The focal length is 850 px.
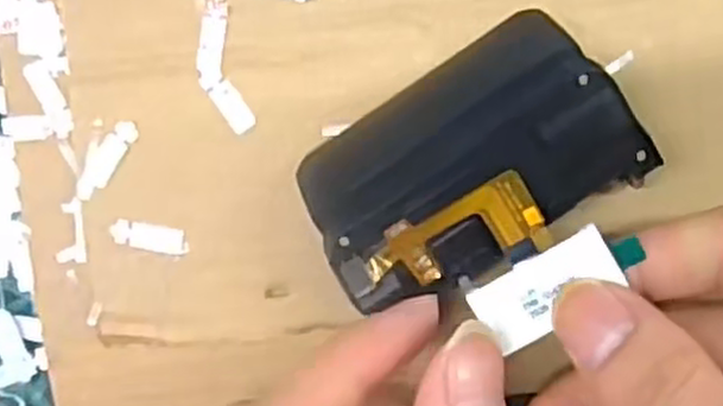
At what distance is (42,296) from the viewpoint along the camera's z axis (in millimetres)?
223

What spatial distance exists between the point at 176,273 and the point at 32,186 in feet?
0.143

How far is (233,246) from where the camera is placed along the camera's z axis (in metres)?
0.210

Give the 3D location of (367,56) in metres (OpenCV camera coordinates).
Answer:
(0.002, -0.035, 0.202)

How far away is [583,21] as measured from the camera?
0.644 feet

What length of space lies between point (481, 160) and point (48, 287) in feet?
0.379

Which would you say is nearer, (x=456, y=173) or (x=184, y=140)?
(x=456, y=173)

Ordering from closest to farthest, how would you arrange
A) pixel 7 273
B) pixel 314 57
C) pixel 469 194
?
pixel 469 194 → pixel 314 57 → pixel 7 273

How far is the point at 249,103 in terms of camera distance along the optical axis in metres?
0.206

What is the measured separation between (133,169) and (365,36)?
6.4 centimetres

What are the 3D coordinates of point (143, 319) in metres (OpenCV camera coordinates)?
(-0.052, 0.028, 0.213)

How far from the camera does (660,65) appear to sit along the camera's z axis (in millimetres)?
192

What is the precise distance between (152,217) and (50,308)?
0.037m

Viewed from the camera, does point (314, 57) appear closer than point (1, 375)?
Yes

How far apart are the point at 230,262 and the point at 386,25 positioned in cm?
6.8

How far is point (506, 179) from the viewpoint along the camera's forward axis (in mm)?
176

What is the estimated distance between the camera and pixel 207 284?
21.1 centimetres

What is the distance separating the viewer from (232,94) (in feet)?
0.680

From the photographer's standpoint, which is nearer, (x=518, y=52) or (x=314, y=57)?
(x=518, y=52)

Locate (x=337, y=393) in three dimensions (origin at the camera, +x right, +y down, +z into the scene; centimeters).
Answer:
(-0.4, 3.7, 16.6)

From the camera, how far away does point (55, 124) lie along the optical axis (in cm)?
21.8

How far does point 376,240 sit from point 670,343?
6.3 centimetres

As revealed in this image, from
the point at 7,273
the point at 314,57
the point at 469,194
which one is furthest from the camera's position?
the point at 7,273
